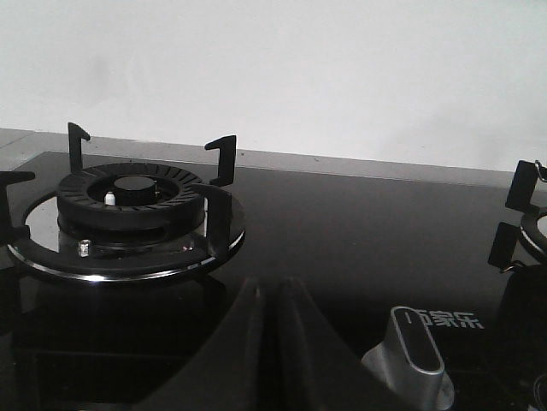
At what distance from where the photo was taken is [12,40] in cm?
52.3

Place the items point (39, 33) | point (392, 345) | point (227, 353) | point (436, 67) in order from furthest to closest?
point (436, 67) > point (39, 33) > point (392, 345) > point (227, 353)

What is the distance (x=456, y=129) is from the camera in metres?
0.599

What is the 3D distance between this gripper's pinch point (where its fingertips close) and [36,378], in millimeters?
141

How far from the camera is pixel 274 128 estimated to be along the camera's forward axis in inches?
22.97

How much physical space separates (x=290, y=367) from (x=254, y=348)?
1.4 cm

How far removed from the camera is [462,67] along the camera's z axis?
1.868ft

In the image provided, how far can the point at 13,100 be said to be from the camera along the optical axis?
21.70 inches

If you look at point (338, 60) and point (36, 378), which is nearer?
point (36, 378)

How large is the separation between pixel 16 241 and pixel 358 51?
44.6 cm

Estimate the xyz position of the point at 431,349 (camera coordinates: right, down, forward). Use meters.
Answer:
(0.063, 0.065, 0.171)

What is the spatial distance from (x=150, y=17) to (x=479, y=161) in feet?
1.608

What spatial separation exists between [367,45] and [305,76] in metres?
0.089

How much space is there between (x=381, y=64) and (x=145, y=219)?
0.406 metres

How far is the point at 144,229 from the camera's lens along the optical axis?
28.5 centimetres

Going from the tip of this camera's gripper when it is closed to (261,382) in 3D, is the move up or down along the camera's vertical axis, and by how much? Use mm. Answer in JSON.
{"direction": "down", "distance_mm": 62}

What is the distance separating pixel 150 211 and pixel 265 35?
34.0cm

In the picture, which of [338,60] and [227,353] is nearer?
[227,353]

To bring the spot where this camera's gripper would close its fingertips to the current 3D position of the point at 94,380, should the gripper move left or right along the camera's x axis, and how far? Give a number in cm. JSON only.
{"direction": "left", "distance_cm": 8.1}

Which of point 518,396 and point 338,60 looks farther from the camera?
point 338,60

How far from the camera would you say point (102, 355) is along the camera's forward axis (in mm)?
208

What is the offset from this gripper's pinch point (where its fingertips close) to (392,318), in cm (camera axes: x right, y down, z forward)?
(5.3, 2.4, 7.2)

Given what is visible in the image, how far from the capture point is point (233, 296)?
264 millimetres

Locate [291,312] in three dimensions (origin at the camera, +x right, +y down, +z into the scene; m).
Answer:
(0.004, 0.027, 0.093)

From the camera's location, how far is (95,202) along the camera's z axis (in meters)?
0.291

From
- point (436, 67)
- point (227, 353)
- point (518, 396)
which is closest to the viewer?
point (227, 353)

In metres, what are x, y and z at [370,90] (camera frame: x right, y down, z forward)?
(0.131, -0.133, 0.573)
